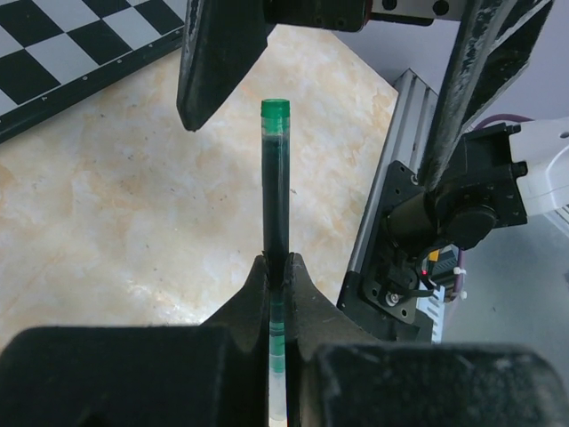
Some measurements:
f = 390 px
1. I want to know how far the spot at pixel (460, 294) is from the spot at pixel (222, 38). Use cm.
The distance is about 42.5 cm.
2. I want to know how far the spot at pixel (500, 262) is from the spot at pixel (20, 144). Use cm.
The distance is about 56.6 cm.
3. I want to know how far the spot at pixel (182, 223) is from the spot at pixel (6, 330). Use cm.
The distance is about 13.3 cm.
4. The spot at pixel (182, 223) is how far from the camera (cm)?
Estimated at 30.8 cm.
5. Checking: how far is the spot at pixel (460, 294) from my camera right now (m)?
I'd estimate 0.453 m.
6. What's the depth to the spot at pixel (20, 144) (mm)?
It's roughly 265 mm from the lens.
